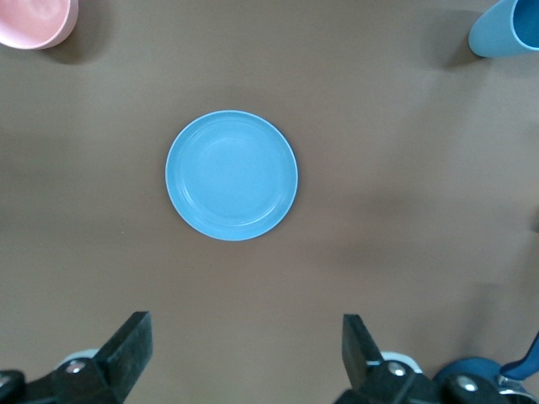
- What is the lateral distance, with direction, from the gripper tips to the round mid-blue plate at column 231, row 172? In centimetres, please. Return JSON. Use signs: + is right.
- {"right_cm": -4.9}
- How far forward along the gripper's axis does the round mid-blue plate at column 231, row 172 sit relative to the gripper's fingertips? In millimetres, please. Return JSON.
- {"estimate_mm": 354}
